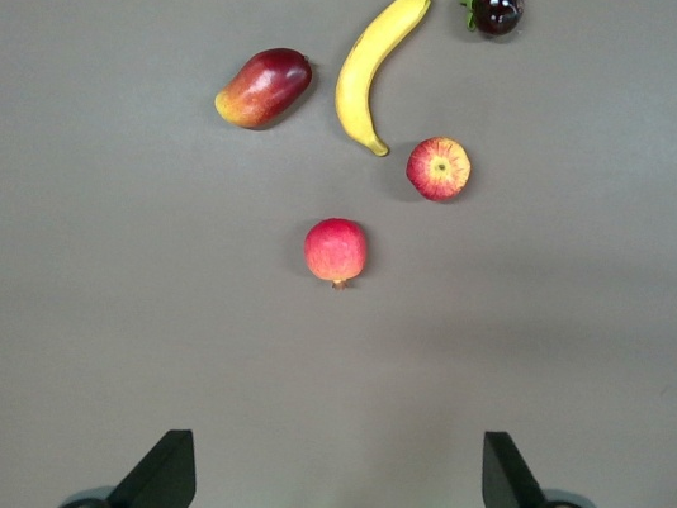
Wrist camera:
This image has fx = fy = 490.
Prompt: Give me the depth of the surface at (150, 194). No need to be exact.
Response: 67 centimeters

Prompt: What is the distance between the camera and the surface at (360, 499)? No need to be exact.
Response: 70 centimeters

Prompt: Guess how far the surface at (3, 180) is from the lens. No need to be exact.
Response: 68 centimeters

Prompt: Give me the direct distance from the surface at (360, 499) to the surface at (60, 254). No need to be exact.
Response: 55 centimeters

Prompt: Give me the range from the camera to the surface at (227, 240). No need to be exact.
Response: 66 centimeters

Prompt: Estimate the distance between the camera and the surface at (60, 254). No need to be exact.
Response: 69 centimeters

